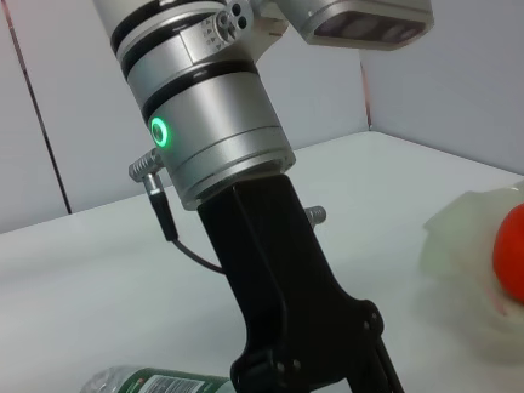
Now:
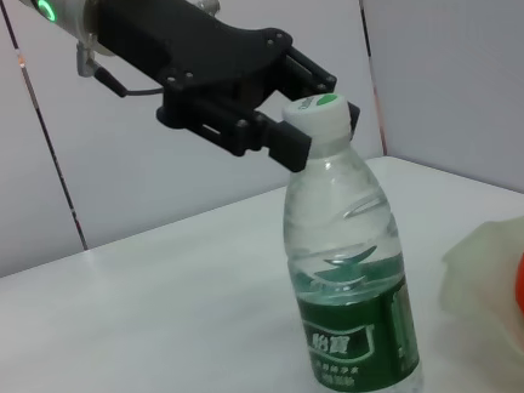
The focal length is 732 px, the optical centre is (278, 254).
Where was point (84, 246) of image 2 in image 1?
[67, 210]
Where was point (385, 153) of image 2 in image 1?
[369, 126]
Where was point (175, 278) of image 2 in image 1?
[159, 242]
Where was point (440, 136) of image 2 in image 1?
[424, 111]
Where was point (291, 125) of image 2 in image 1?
moved
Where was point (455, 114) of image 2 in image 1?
[439, 89]
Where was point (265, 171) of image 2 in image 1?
hidden
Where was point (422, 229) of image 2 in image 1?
[404, 201]
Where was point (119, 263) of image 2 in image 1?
[103, 227]
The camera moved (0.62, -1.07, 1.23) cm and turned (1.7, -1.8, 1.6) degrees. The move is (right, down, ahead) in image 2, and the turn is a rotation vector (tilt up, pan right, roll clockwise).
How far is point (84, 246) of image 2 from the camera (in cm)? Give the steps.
Match in image 1: (67, 210)
Lens distortion: small
With the camera's turn undone = (67, 210) rotated by (-1.7, 1.8, -1.6) degrees = (91, 238)
Parallax in y = 238 − 246 = -8 px, too small to triangulate
Depth ≈ 88.7 cm
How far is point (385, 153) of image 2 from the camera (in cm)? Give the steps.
Match in image 1: (369, 126)
Lens distortion: small
With the camera's turn undone = (369, 126) rotated by (-1.7, 1.8, -1.6) degrees = (389, 145)
Parallax in y = 145 − 153 = -8 px, too small to triangulate
Depth ≈ 97.7 cm
